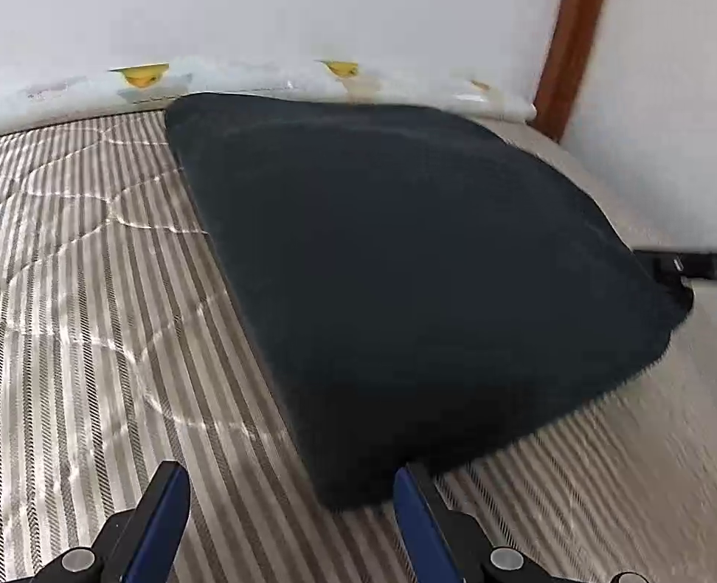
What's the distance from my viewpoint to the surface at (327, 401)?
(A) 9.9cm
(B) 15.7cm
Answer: B
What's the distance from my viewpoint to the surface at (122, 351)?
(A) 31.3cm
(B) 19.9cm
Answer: B
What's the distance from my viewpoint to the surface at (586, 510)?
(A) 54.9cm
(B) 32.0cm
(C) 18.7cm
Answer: C
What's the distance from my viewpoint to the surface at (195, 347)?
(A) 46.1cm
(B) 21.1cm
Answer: B
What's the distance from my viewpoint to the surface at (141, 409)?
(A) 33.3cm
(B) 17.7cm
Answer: B
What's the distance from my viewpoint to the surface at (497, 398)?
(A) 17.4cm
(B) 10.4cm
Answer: A
